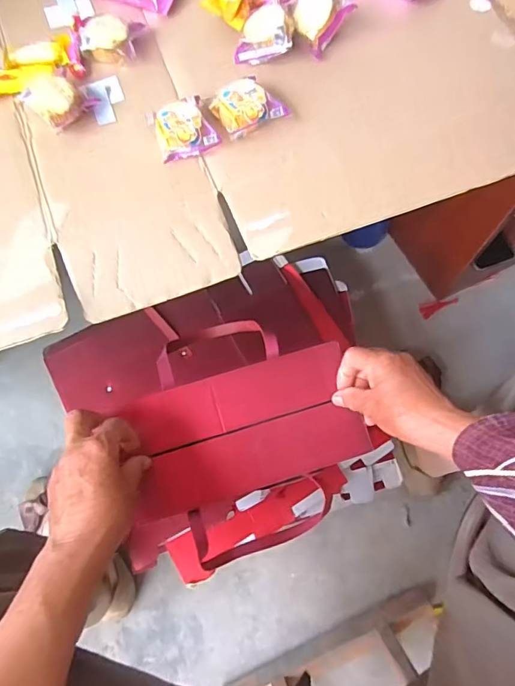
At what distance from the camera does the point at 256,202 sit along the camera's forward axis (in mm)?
401

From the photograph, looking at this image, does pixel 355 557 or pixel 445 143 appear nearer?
pixel 445 143

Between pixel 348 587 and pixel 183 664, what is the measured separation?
264mm

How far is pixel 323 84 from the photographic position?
0.438 meters

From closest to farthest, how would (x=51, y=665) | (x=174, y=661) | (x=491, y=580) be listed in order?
(x=51, y=665), (x=491, y=580), (x=174, y=661)

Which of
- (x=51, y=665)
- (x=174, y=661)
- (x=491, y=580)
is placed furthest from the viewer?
(x=174, y=661)

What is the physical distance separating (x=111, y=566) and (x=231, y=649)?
0.213m

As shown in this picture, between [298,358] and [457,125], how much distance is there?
0.260 metres

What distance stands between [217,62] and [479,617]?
1.735 feet

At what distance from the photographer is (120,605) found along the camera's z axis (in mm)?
669

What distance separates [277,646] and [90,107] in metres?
0.729

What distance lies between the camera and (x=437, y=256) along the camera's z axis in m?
0.822

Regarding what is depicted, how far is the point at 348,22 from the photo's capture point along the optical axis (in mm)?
467

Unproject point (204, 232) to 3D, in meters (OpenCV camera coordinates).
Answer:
(-0.045, -0.093, 0.398)

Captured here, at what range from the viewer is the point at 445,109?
41.9 cm

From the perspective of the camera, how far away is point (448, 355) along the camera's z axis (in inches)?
33.26

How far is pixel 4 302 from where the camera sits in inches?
14.63

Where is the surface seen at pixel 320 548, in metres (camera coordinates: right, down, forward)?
(0.099, 0.322, 0.740)

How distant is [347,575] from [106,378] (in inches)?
18.62

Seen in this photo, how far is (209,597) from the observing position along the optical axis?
71.2 centimetres

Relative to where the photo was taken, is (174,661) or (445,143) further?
(174,661)

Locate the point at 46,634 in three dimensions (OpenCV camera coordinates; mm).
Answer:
(-130, 180, 293)
